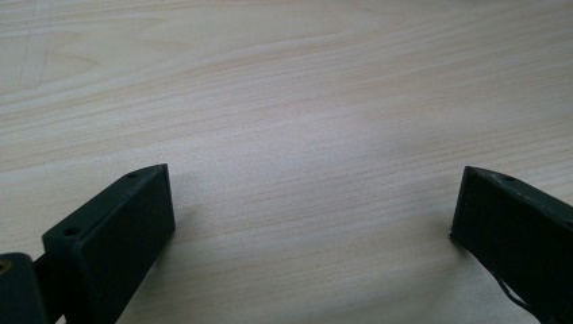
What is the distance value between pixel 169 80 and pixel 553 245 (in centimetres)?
13.7

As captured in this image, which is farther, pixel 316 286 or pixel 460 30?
pixel 460 30

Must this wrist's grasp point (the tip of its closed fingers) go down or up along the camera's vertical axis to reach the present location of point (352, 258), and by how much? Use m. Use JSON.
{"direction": "down", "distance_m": 0.024}

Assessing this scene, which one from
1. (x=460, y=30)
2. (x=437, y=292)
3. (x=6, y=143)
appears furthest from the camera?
(x=460, y=30)

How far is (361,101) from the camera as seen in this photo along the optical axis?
0.12 metres

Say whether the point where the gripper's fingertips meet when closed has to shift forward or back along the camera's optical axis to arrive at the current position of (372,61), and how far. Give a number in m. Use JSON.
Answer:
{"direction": "forward", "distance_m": 0.019}

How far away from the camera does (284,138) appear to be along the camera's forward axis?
11.5 cm

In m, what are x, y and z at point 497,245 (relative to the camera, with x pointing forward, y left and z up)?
(0.072, -0.052, -0.021)

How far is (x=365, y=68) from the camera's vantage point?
130 mm

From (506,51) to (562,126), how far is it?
0.04m

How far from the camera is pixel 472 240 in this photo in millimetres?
80

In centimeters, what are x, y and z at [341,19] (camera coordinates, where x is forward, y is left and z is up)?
(14.5, -2.7, 7.1)

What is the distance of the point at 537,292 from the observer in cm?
6.4

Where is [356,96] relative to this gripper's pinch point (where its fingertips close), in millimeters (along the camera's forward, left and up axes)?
(10, -20, 35)

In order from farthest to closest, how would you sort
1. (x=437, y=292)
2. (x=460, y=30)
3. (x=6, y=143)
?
(x=460, y=30)
(x=6, y=143)
(x=437, y=292)

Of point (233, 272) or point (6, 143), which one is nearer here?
point (233, 272)

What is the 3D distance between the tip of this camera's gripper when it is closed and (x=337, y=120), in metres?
0.03

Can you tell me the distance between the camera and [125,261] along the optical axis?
0.212 feet

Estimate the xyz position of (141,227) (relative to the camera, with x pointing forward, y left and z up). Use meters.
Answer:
(0.070, 0.035, -0.016)

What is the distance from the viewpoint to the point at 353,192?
4.12 inches

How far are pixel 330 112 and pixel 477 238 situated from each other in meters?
0.07

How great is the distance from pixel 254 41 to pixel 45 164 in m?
0.10

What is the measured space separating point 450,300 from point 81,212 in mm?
102

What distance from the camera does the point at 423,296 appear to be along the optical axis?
0.294 ft

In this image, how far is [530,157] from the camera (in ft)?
0.36

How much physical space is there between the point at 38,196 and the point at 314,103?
11.0 centimetres

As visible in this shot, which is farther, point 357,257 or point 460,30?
point 460,30
